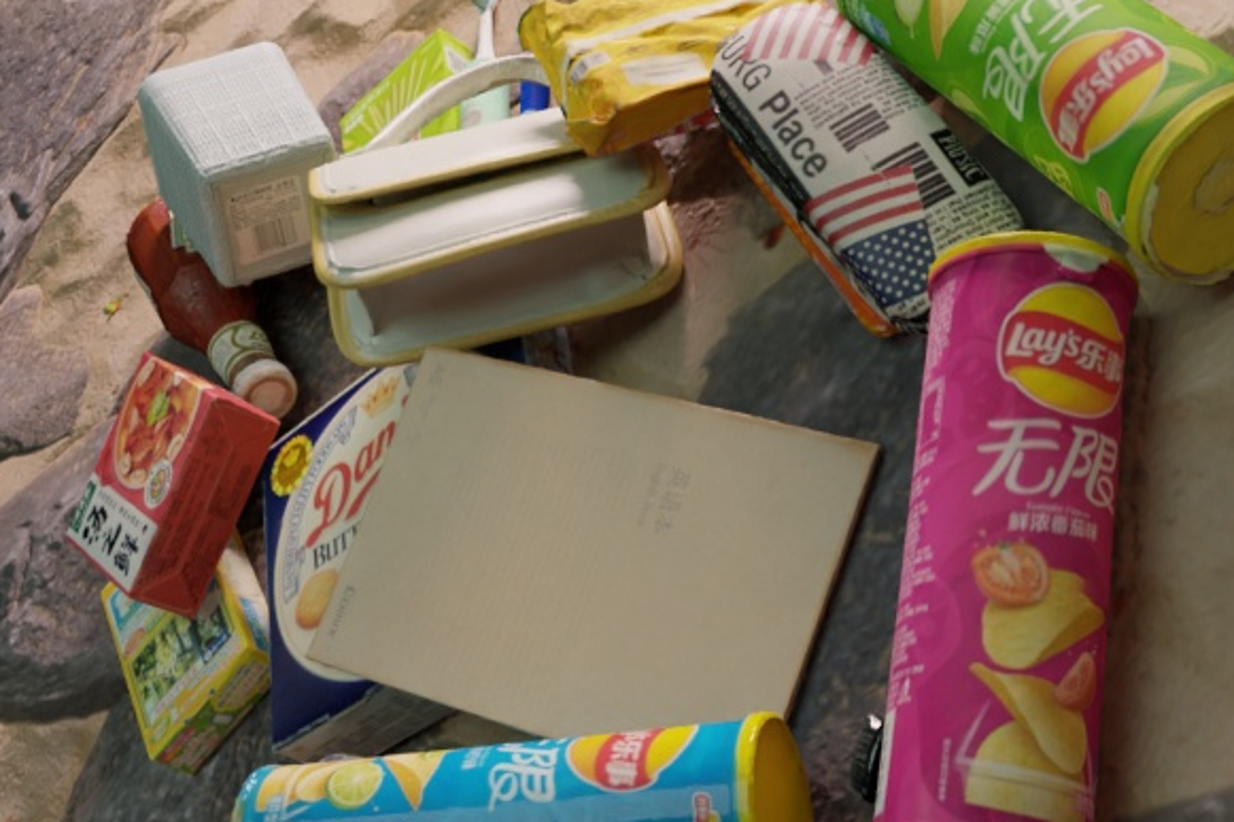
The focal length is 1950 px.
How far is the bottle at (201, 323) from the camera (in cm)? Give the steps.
Endpoints: (128, 229), (296, 401)
Actual span ≈ 13.9 cm
Span in pixels = √((296 − 128)² + (401 − 229)²) = 240 px
Distance from the camera = focal length × actual span / span in pixels = 1950 × 13.9 / 240 = 112.9 cm
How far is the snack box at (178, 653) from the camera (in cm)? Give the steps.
Endpoints: (118, 588), (180, 771)
Actual span ≈ 10.4 cm
Span in pixels = √((180 − 118)² + (771 − 588)²) = 193 px
Distance from the camera = focal length × actual span / span in pixels = 1950 × 10.4 / 193 = 105.1 cm
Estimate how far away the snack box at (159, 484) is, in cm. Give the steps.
Endpoints: (215, 383), (124, 594)
Actual span ≈ 12.2 cm
Span in pixels = √((215 − 124)² + (594 − 383)²) = 230 px
Distance from the camera = focal length × actual span / span in pixels = 1950 × 12.2 / 230 = 103.4 cm
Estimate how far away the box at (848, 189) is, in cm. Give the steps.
Endpoints: (715, 57), (928, 310)
Actual span ≈ 13.0 cm
Span in pixels = √((928 − 715)² + (310 − 57)²) = 331 px
Distance from the camera = focal length × actual span / span in pixels = 1950 × 13.0 / 331 = 76.6 cm
